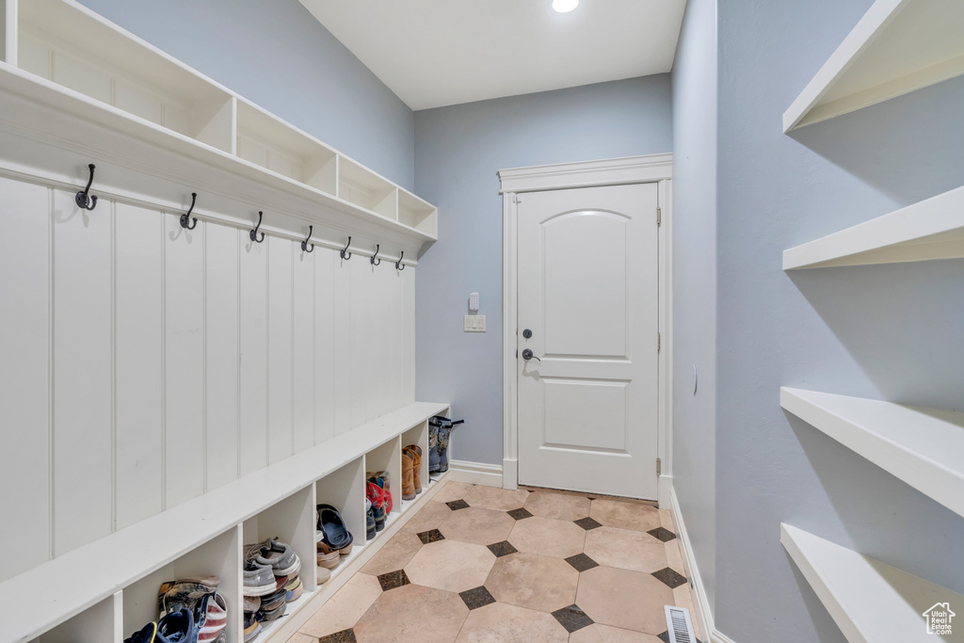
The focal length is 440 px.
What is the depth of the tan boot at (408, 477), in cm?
247.9
